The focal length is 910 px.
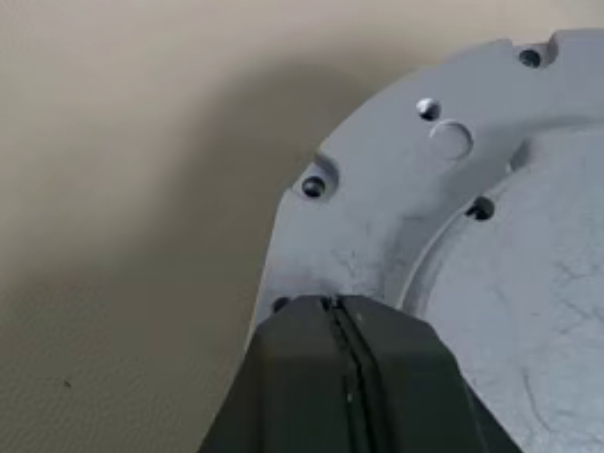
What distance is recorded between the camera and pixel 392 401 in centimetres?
6.8

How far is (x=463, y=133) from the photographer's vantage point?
0.117 metres

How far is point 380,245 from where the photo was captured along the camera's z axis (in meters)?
0.107

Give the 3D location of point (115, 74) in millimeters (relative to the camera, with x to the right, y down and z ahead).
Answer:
(-31, -25, 148)

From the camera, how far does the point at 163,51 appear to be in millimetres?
154

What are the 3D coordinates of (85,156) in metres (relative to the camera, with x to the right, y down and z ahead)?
(-0.034, -0.011, 0.139)

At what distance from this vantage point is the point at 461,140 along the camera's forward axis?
116 millimetres

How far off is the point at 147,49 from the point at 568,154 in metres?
0.075

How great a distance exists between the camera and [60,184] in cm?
13.5

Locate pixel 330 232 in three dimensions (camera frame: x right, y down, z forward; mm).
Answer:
(3, 1, 107)

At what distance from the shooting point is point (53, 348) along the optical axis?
12.4 centimetres

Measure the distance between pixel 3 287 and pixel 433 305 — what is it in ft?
0.201

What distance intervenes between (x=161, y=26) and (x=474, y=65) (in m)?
0.060

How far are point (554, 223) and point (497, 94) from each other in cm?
2.1

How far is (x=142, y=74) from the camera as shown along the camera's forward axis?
0.151m

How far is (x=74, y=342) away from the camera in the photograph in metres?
0.126

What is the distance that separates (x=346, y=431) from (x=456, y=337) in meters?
0.036
